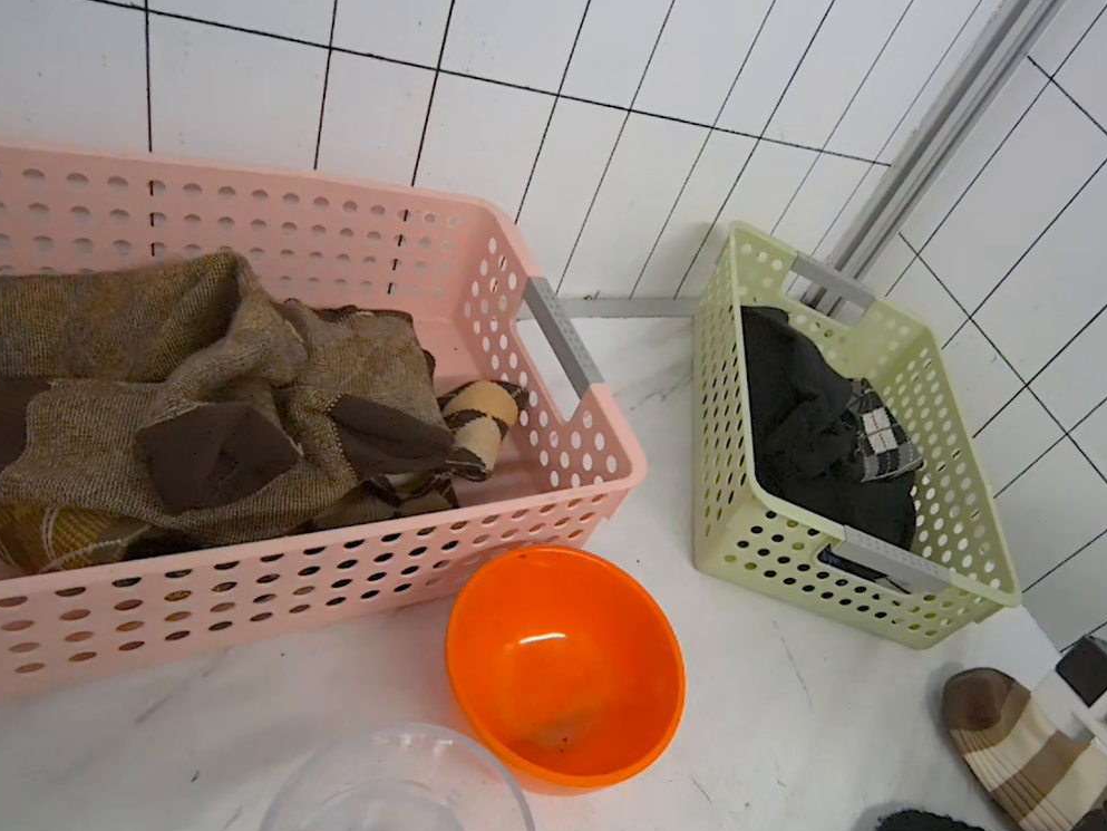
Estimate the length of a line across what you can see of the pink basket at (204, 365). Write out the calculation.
True span ≈ 22.3 cm
Opposite edges: (195, 162), (217, 648)
Span in pixels = √((217 - 195)² + (648 - 162)²) = 486 px
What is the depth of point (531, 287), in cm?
43.1
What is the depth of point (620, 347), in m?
0.571
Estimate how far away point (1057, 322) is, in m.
0.649
